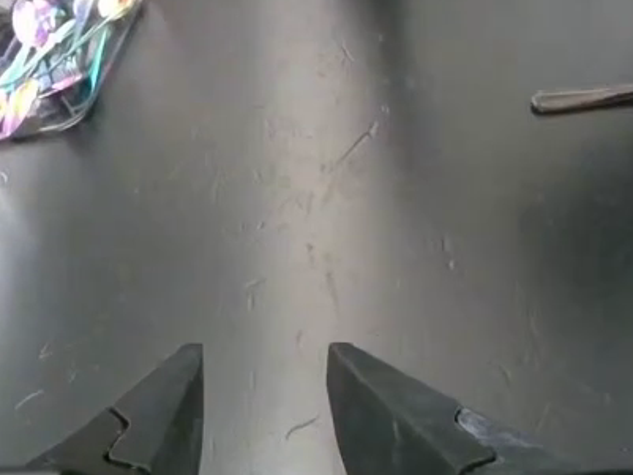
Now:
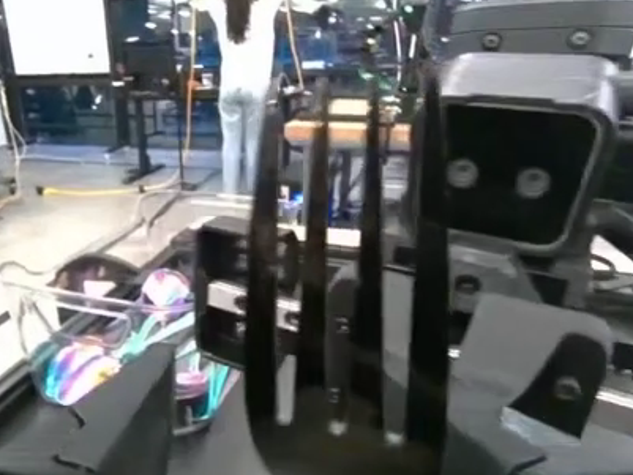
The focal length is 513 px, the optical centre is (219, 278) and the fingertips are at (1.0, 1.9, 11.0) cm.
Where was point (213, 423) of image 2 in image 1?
[100, 101]
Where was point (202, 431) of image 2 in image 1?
[90, 115]
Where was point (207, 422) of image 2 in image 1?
[91, 102]
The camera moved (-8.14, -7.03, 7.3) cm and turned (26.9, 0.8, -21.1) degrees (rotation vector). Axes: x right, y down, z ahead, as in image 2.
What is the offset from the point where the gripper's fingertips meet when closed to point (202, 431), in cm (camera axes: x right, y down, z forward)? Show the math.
In image 1: (90, 115)
Lens distortion: small
With the camera's turn undone = (90, 115) rotated by (-26.9, -0.8, 21.1) degrees = (110, 321)
Shift in y = 321 - 431 = -110 px
Pixels from centre = 321 - 278 = 43 px
Depth = (focal length × move down - pixels from centre × move ahead) / shift = (513 × (-7.03) - 43 × 7.3) / (-110) = (-3606.39 - 313.9) / (-110) = -3920.29 / (-110) = 35.6 cm
Right of the camera = (x - centre x) × depth / focal length = (202 - 219) × 35.6 / 513 = -1.2 cm
Down from the camera = (y - centre y) × depth / focal length = (431 - 278) × 35.6 / 513 = 10.6 cm
From the fingertips = (right, down, depth) - fingertips = (-1.2, 10.6, 35.6) - (1.0, 1.9, 11.0) = (-2.2, 8.7, 24.6) cm
Is that point where the fingertips would close? no
